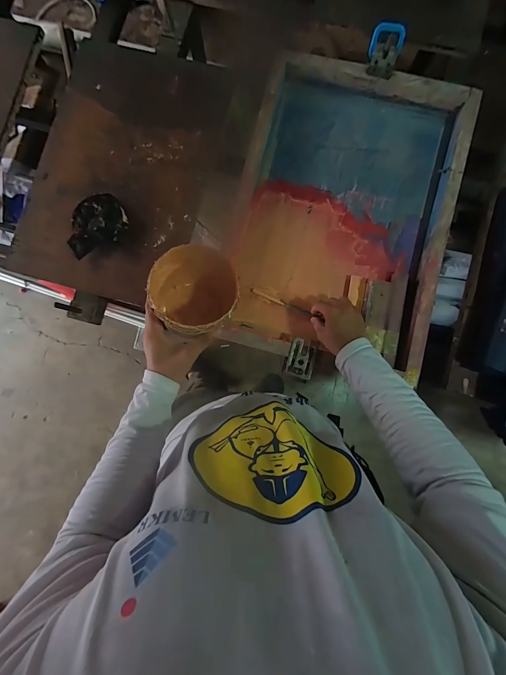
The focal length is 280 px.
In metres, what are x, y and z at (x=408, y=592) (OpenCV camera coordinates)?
(0.103, 0.169, 0.185)

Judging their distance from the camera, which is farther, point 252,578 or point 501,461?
point 501,461

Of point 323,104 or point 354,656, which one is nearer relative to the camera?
point 354,656

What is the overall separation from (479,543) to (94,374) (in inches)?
66.68

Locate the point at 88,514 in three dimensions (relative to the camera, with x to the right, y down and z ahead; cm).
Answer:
(-20.6, 22.1, 35.0)

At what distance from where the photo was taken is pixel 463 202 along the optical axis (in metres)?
0.787

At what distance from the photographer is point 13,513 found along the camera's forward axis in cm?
147.2

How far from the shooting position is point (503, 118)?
679mm

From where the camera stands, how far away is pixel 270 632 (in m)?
0.161

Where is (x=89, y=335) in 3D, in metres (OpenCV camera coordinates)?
(-0.894, -0.012, 1.533)

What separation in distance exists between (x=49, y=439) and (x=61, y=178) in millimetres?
1426

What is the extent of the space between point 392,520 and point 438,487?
173 millimetres

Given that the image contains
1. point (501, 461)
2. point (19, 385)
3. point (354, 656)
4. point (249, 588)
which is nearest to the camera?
point (354, 656)

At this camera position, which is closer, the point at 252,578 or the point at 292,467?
the point at 252,578

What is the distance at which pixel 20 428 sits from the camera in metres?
1.531

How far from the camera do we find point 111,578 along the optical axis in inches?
7.52

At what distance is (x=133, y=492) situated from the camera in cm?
38.0

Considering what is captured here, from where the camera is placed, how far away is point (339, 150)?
0.638 metres

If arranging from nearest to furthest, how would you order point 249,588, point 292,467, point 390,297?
point 249,588, point 292,467, point 390,297

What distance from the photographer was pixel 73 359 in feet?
5.071

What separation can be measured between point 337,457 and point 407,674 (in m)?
0.211

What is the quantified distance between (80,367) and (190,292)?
4.477 ft

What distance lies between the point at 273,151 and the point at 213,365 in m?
1.061
